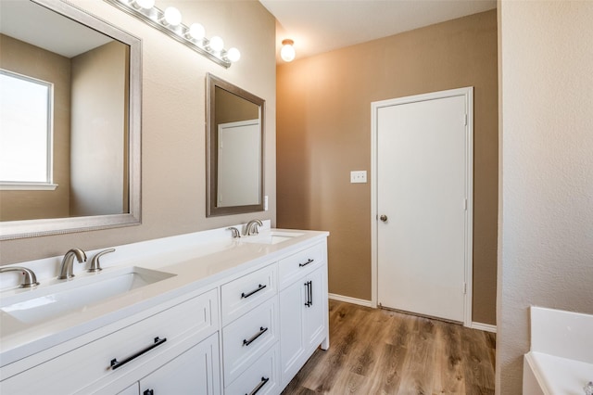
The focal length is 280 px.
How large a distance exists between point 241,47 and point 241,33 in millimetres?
95

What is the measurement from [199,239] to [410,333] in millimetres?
1789

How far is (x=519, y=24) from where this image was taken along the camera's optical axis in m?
1.06

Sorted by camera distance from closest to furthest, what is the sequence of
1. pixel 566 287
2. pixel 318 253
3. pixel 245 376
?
pixel 566 287 < pixel 245 376 < pixel 318 253

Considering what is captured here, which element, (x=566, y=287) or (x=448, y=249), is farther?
(x=448, y=249)

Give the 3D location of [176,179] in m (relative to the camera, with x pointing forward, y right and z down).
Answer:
(1.50, -0.64, -0.10)

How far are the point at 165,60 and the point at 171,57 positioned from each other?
0.17 feet

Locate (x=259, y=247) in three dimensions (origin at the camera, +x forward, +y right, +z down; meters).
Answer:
(1.54, -0.20, 0.27)

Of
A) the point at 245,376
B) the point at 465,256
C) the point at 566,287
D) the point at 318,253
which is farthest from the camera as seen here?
the point at 465,256

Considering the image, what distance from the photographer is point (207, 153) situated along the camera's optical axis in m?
1.68

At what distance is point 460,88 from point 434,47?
44 cm

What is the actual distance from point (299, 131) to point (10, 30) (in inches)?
91.7

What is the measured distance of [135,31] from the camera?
1.30 meters

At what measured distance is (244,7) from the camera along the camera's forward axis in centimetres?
198

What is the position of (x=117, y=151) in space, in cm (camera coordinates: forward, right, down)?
(124, -79, -20)

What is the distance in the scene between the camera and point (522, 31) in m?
1.05

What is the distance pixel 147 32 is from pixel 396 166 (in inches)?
82.6

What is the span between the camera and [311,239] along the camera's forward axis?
1.78 m

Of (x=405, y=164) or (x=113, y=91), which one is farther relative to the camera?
(x=405, y=164)

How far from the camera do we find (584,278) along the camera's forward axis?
99cm

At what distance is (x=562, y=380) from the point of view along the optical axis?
2.94 feet

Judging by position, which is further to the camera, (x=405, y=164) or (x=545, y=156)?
(x=405, y=164)

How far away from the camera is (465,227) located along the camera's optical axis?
2.32 metres
